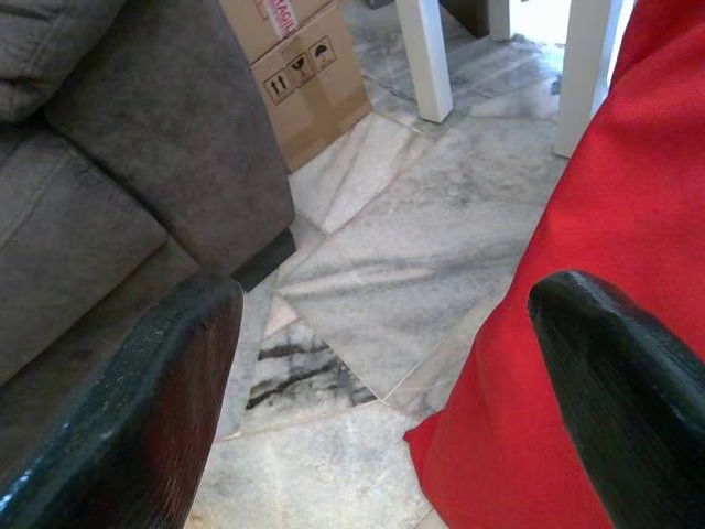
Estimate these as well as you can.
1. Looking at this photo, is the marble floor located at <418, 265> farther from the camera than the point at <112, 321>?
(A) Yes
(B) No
A
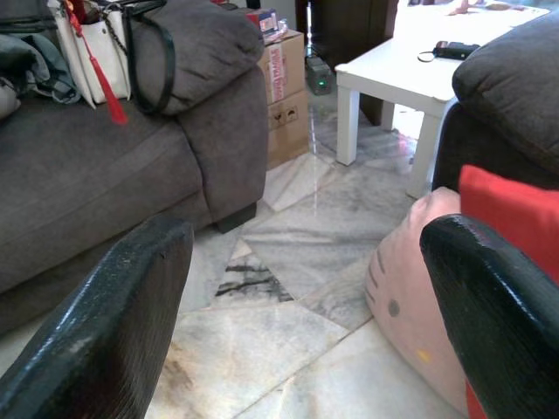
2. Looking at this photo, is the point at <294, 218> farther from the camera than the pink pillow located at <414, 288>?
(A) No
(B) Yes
B
